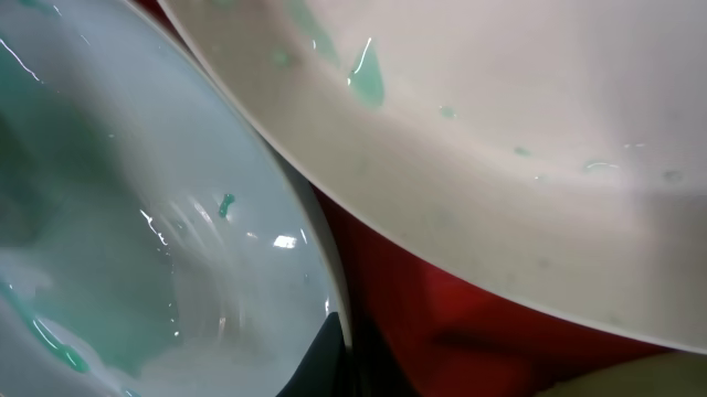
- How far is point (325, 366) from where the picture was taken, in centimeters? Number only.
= 6.4
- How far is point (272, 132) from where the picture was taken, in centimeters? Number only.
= 7.8
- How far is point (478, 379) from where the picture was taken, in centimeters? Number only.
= 9.8
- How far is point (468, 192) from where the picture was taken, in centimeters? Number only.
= 7.7
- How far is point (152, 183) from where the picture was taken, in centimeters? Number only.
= 10.6
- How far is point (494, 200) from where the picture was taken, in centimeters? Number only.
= 7.7
